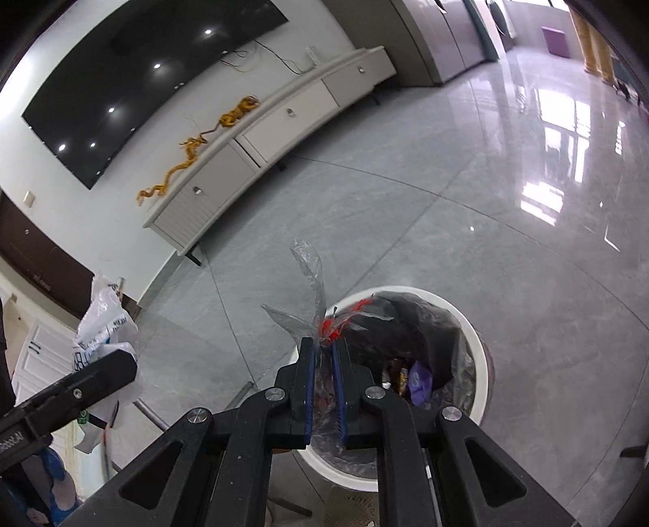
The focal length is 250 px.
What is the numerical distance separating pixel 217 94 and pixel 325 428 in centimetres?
162.0

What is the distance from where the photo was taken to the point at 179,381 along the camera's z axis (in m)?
0.866

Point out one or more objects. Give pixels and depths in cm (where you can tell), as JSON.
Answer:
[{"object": "clear wrapper", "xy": [312, 284]}, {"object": "cabinet", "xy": [284, 118], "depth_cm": 110.5}, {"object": "white bin", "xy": [479, 353], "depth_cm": 21.2}]

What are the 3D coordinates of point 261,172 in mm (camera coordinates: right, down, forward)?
(-316, -590, 1213)

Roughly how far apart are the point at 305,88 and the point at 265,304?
115.1cm

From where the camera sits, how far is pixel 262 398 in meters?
0.074

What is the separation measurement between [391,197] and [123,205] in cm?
146.9

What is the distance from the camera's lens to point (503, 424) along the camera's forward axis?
0.322 meters

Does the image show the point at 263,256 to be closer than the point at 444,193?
No

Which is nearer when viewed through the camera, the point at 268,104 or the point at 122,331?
the point at 122,331

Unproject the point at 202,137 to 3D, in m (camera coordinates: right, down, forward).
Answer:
(-0.657, -0.805, 1.100)

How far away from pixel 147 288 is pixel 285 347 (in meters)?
1.354

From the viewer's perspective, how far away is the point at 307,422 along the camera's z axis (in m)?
0.068

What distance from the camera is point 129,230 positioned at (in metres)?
1.193

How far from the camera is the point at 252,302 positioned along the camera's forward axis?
86.7cm

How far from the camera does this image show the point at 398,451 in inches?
1.98

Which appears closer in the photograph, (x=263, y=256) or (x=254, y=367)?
(x=254, y=367)

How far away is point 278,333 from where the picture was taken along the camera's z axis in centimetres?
73.4
